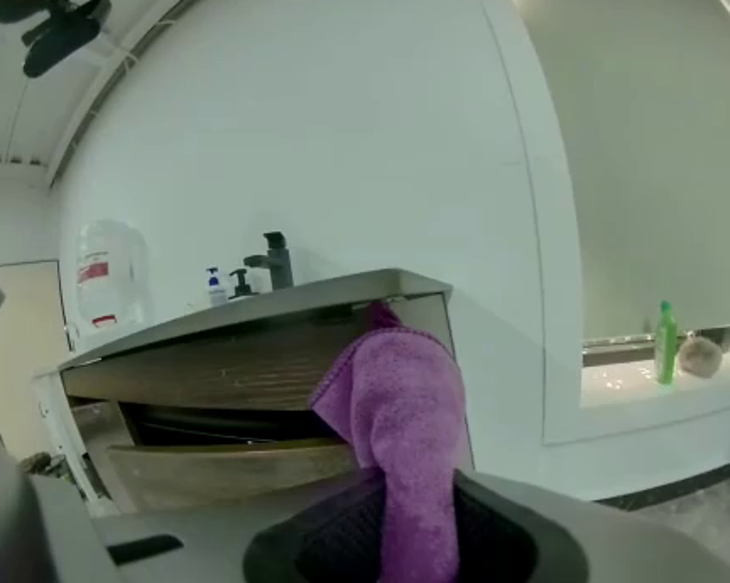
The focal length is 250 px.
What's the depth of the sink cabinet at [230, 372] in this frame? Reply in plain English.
The distance between the camera and the sink cabinet at [230, 372] comes out to 6.3 inches.
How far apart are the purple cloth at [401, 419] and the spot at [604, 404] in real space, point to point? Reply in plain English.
The direct distance between the purple cloth at [401, 419] and the spot at [604, 404] works out to 27.1 inches.
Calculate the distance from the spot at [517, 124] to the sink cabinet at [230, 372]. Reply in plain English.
The actual distance between the spot at [517, 124] and the sink cabinet at [230, 372] is close to 28.5 inches.
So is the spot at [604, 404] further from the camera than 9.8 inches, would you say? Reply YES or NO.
YES
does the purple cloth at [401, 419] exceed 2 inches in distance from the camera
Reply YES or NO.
YES
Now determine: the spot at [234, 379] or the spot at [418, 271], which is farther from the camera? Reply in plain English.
Between the spot at [234, 379] and the spot at [418, 271], the one lying at greater depth is the spot at [418, 271].
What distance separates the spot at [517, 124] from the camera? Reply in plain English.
The spot at [517, 124] has a depth from the camera of 20.0 inches.
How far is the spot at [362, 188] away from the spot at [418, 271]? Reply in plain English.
distance from the spot at [362, 188] to the spot at [418, 271] is roughly 9.8 inches
